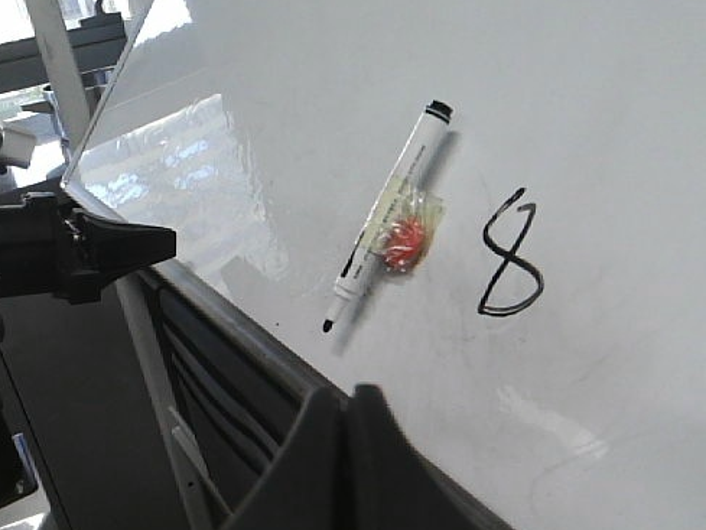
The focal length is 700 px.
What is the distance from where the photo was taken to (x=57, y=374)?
0.896 m

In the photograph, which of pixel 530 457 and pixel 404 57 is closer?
pixel 530 457

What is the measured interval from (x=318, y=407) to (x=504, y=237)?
25.3 centimetres

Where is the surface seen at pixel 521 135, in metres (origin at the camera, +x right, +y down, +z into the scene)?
(0.084, -0.065, 0.353)

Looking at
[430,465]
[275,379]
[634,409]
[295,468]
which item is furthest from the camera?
[275,379]

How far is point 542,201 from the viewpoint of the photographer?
330 millimetres

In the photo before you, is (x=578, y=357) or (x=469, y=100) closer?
(x=578, y=357)

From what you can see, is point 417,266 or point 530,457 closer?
point 530,457

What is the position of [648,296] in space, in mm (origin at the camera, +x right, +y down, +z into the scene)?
(115, 12, 279)

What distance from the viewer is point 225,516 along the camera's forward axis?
26.84 inches

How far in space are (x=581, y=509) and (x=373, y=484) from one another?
217mm

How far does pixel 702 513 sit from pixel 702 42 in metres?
0.184

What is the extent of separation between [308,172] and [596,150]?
0.235 metres

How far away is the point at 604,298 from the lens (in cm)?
29.0

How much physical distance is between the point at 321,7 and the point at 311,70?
0.057 m

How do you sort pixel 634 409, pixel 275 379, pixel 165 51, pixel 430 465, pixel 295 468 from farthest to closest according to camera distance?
pixel 165 51
pixel 275 379
pixel 430 465
pixel 634 409
pixel 295 468

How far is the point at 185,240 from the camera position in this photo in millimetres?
632

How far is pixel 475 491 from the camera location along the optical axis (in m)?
0.309

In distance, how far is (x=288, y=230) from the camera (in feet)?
1.639

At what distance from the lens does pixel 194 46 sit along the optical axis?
75.7cm

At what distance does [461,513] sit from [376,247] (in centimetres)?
32.7

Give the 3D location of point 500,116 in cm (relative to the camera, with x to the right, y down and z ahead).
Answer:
(7.7, -7.8, 36.8)

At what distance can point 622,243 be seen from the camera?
0.957 feet
